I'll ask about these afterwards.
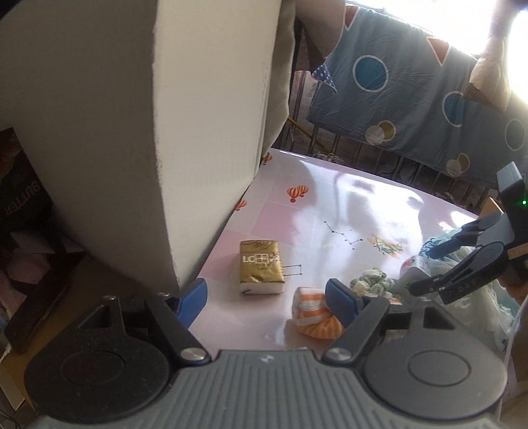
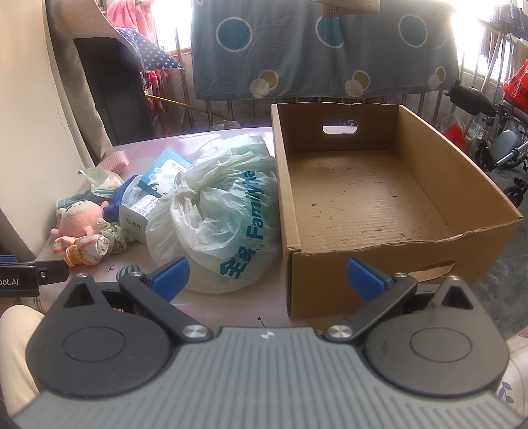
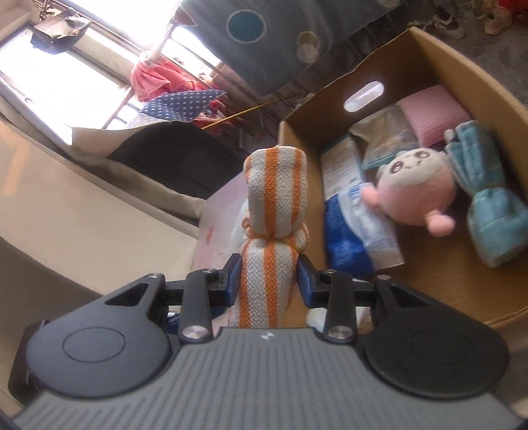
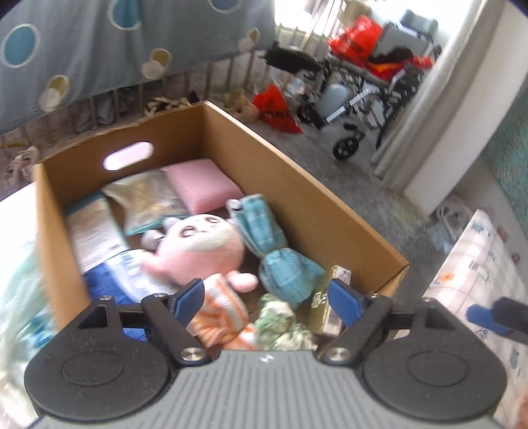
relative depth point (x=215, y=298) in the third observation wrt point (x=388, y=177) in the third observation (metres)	-0.159
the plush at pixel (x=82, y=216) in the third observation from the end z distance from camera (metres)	0.345
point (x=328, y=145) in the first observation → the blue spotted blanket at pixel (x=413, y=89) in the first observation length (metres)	0.678
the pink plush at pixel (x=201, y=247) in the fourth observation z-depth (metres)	0.234
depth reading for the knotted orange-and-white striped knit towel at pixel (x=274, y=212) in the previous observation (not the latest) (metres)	0.124
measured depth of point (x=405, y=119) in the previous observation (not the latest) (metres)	0.321
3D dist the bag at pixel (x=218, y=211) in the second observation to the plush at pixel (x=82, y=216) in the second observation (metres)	0.267
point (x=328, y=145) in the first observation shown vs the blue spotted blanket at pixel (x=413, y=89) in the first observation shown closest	blue spotted blanket at pixel (x=413, y=89) in the first observation shown
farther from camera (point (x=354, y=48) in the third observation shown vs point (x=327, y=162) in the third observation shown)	point (x=354, y=48) in the third observation shown
